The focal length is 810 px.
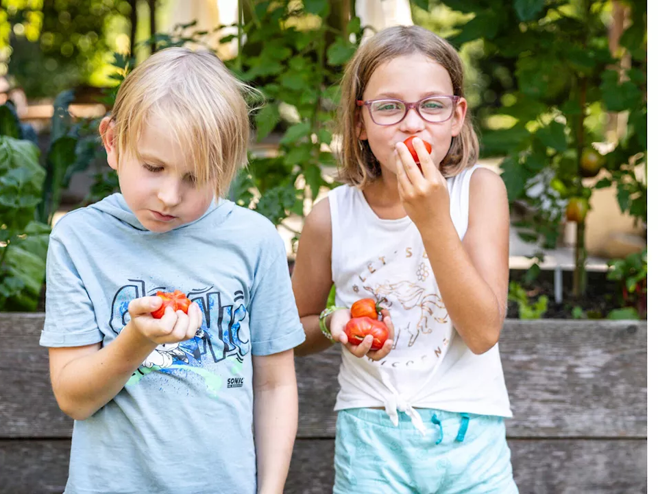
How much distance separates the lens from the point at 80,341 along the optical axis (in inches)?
53.5

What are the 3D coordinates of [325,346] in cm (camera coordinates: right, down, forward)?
(-1, 24, 194)

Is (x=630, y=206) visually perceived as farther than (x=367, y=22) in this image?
No

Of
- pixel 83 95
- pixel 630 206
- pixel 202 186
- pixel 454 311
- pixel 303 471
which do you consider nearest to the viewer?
pixel 202 186

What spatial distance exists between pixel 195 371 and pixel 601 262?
415 cm

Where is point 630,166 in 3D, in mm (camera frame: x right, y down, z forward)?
(1156, -309, 3139)

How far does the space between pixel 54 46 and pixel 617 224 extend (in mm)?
10135

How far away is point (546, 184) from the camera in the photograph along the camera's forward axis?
3171 mm

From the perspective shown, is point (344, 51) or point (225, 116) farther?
point (344, 51)

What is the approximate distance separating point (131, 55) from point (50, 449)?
1284 millimetres

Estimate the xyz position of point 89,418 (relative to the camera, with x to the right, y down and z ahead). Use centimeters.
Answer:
(-42, 30, 141)

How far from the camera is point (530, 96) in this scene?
9.30ft

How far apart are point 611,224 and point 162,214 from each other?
15.3 ft

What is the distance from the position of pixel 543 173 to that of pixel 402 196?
1.86 metres

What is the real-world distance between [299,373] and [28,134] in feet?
5.10

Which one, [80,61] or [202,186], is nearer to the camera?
[202,186]

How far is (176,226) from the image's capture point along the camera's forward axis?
1433 millimetres

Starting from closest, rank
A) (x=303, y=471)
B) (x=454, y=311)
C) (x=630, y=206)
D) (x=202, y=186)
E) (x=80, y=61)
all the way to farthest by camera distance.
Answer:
1. (x=202, y=186)
2. (x=454, y=311)
3. (x=303, y=471)
4. (x=630, y=206)
5. (x=80, y=61)

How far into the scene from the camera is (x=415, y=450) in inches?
66.0

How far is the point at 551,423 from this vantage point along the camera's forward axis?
97.7 inches

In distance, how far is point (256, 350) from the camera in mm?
1514

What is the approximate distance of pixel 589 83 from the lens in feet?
10.8

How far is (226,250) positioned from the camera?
146cm
